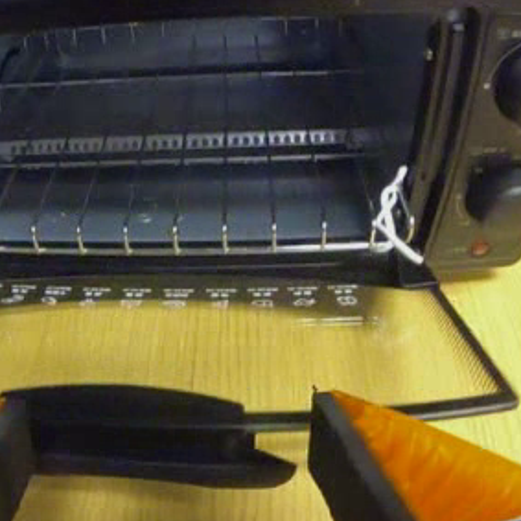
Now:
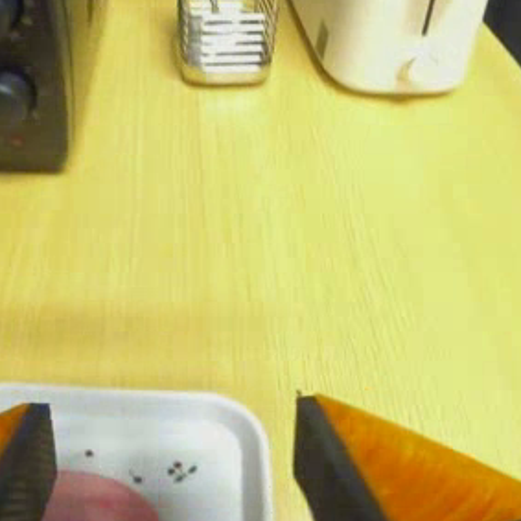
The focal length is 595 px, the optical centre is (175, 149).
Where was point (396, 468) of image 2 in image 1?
on the gripper
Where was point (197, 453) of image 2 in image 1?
out of view
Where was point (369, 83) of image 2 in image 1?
out of view
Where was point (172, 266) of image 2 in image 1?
out of view
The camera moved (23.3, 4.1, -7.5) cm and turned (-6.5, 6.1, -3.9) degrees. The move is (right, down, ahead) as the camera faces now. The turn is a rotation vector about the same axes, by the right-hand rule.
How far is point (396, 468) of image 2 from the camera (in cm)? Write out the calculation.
Same point in image 1: it moves with the camera, so can't triangulate
Depth by eye ≈ 9.8 cm
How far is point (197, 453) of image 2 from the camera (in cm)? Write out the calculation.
Same point in image 1: out of view, so can't triangulate
Depth by eye ≈ 25.0 cm
